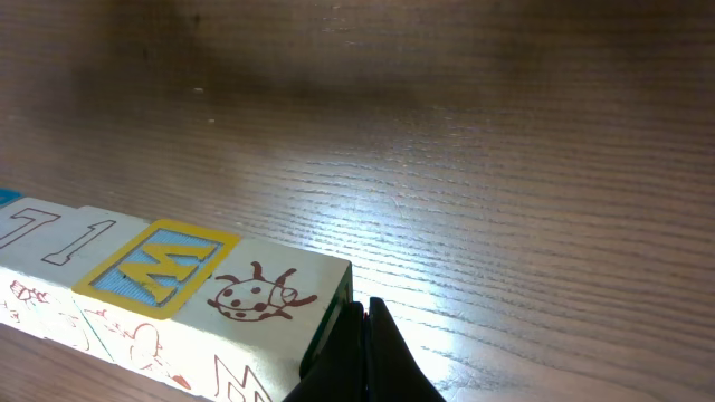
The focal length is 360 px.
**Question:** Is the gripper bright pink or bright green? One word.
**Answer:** Black

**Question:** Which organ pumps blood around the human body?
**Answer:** The heart

**Question:** What is the range offset of the point at 159,59 behind the blocks at 168,278?
**Answer:** 9.6 cm.

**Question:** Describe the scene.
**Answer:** A row of white blocks with printed letters and drawings sits on a brown wood-grain surface at the lower left. The dark tips of a gripper reach in from the bottom edge. Light reflects off the surface near the middle, and the rest of it is mostly empty.

**Question:** Say which is nearer to the lens: the point at 35,283 or the point at 547,139.
**Answer:** The point at 35,283.

**Question:** closest to cam between the point at 274,381 and the point at 257,22?
**Answer:** The point at 274,381.

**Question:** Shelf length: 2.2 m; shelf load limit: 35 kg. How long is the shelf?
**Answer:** The shelf is 2.2 m long.

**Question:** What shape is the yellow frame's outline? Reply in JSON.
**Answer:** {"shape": "square"}

